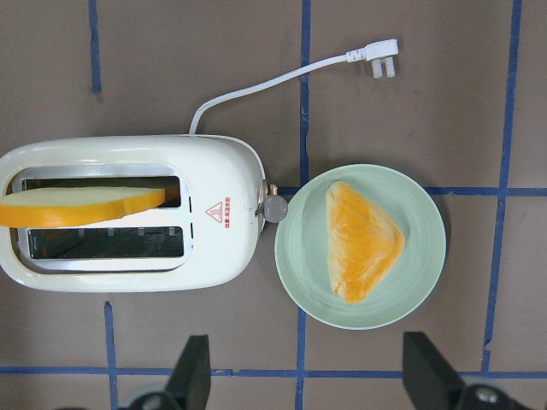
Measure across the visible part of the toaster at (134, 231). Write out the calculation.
Real span: about 12.8 cm
Edges: (134, 136), (134, 291)
Span in the image = 291 - 136 = 155 px
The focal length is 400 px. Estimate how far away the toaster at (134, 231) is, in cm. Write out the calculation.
Depth = focal length * real span / span in the image = 400 * 12.8 / 155 = 33.0 cm
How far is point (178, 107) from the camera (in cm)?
46.1
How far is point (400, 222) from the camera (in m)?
0.470
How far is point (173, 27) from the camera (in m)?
0.448
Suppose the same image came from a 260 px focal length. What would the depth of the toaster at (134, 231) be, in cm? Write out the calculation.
Depth = focal length * real span / span in the image = 260 * 12.8 / 155 = 21.5 cm
